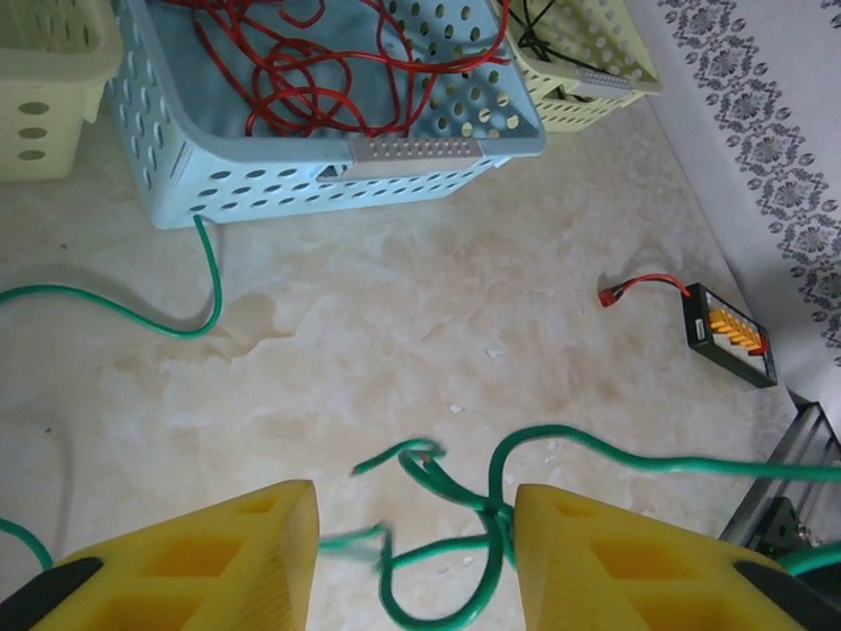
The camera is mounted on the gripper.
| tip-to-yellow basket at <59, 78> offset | 103 mm to the left / 70 mm up / 92 mm forward |
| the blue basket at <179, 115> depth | 163 mm |
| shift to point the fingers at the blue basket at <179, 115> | 75 mm to the left / 59 mm up |
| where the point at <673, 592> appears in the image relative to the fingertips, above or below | below |
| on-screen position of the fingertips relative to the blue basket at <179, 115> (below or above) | below |
